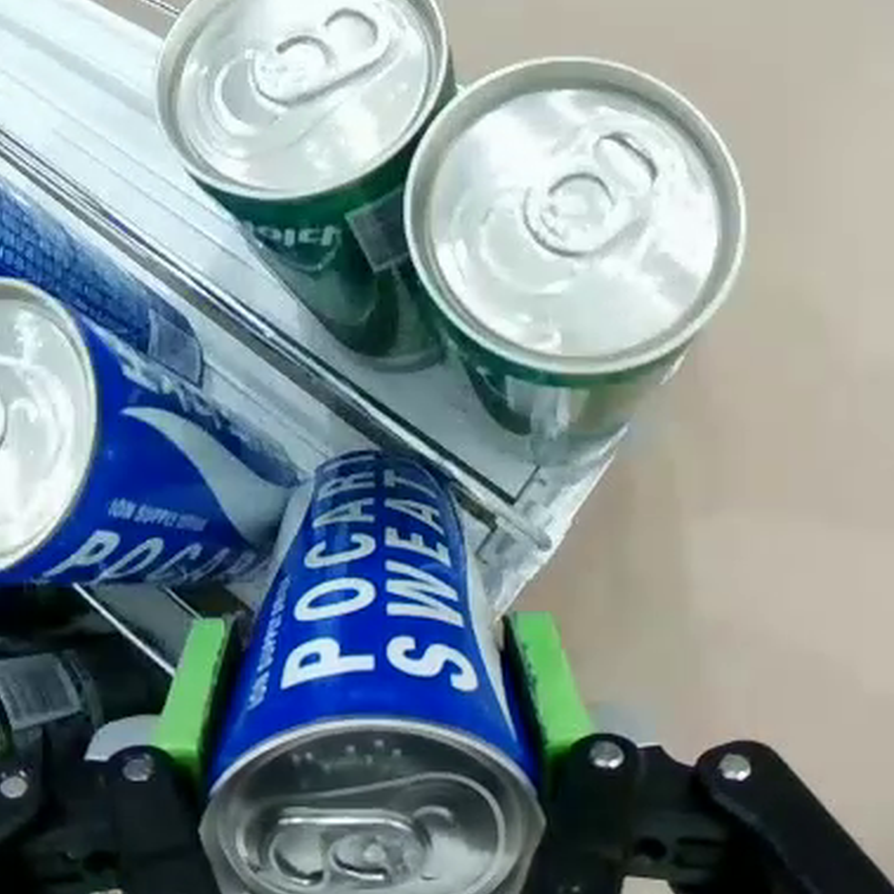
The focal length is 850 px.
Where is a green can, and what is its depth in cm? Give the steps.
Position in the image: (574, 218)
Endpoints: (433, 126), (685, 343)
Size in pixels = sqrt((685 - 433)**2 + (343 - 126)**2) = 333 px
Physical size ~ 5.1 cm
Distance from the camera = focal length * physical size / size in pixels = 850 * 5.1 / 333 = 13.0 cm
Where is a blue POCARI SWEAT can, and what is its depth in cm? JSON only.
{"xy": [34, 454], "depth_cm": 12.7}
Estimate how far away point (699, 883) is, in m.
0.103
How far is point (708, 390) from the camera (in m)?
0.252
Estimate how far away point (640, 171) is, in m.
0.124
